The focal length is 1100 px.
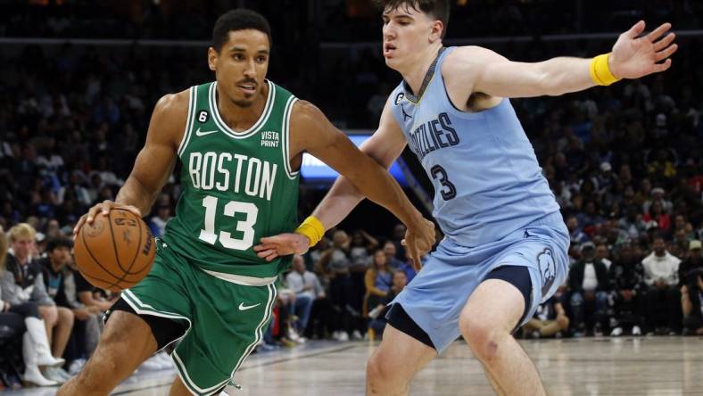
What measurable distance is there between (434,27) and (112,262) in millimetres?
1781

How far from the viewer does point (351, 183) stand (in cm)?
551

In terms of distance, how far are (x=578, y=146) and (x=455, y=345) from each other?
24.0 ft

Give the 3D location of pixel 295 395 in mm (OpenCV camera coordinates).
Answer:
(-450, 1596, 8859)

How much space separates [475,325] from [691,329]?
43.2 ft

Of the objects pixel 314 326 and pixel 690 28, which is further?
pixel 690 28

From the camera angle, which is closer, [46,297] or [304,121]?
[304,121]

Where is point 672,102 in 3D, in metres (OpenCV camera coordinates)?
(6.57, -1.96, 22.47)

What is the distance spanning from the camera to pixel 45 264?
10969 millimetres

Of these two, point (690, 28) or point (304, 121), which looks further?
point (690, 28)

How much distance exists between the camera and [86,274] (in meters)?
4.77

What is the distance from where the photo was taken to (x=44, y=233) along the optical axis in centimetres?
1423

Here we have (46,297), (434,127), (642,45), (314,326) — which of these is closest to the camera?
(642,45)

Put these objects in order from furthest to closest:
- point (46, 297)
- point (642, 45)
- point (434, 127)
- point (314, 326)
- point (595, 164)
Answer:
point (595, 164) → point (314, 326) → point (46, 297) → point (434, 127) → point (642, 45)

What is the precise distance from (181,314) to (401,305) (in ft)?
3.27

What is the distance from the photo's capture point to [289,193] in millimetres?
5297

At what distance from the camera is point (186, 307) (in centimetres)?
501

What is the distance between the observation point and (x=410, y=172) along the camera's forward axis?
70.1ft

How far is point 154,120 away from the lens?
5223 mm

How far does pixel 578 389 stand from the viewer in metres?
9.02

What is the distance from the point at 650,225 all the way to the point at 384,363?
1449 cm

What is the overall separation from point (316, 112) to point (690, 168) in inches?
636

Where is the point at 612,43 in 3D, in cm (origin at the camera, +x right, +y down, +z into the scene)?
(582, -345, 2448)
